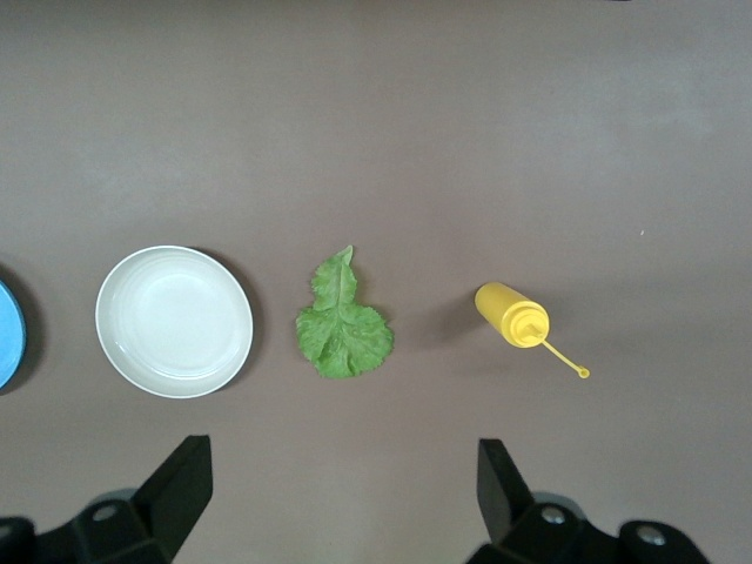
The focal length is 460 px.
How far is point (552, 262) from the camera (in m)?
0.574
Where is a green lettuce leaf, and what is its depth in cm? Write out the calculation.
Pixel: (346, 337)
Edges: (315, 275), (361, 373)
Size in pixels = sqrt((361 - 315)**2 + (373 - 275)**2) = 108 px
Physical size ~ 14.0 cm
Distance = focal length * physical size / size in pixels = 460 * 14.0 / 108 = 59.6 cm
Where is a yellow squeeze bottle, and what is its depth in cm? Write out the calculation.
Pixel: (518, 317)
Edges: (519, 347), (548, 318)
Size in pixels = sqrt((548 - 519)**2 + (347 - 318)**2) = 41 px
Physical size ~ 4.0 cm
Distance = focal length * physical size / size in pixels = 460 * 4.0 / 41 = 44.9 cm
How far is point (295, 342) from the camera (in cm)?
59.6
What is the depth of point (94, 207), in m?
0.568
